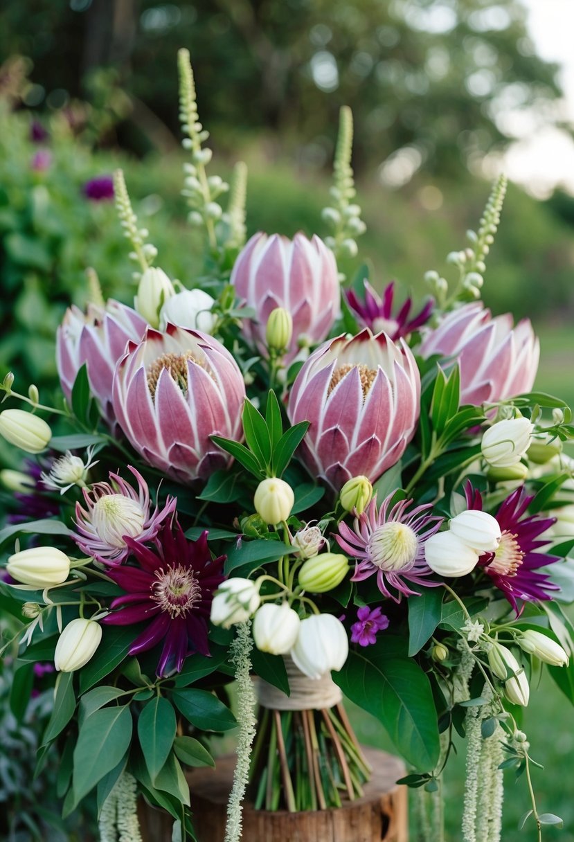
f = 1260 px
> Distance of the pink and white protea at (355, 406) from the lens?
approx. 38.9 inches
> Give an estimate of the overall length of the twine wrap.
approx. 3.2 inches
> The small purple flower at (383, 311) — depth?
approx. 46.3 inches
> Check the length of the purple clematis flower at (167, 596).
approx. 4.8 inches
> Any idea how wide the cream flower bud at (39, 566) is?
approx. 1.2 inches
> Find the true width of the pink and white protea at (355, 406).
approx. 4.0 inches
